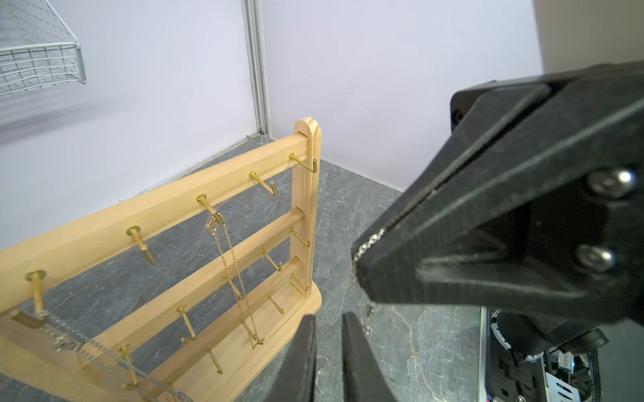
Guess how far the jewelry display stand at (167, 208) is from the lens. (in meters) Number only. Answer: 0.147
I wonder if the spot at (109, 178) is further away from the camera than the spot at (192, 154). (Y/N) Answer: N
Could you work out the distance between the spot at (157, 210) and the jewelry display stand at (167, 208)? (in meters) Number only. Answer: 0.006
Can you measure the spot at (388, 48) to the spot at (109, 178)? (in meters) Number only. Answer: 0.682
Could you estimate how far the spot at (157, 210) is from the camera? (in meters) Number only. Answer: 0.143
